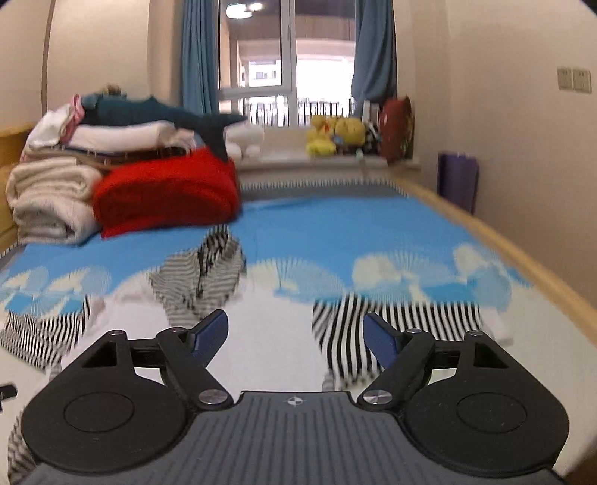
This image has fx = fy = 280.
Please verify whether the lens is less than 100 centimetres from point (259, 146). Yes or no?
No.

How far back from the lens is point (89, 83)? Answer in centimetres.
Somewhere near 104.9 centimetres.

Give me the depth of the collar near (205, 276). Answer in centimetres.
Around 63.8 centimetres.

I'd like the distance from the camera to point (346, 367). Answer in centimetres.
It's about 40.6 centimetres away.

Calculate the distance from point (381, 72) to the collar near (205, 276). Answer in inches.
~74.9 inches

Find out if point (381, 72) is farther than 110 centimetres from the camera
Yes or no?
Yes.

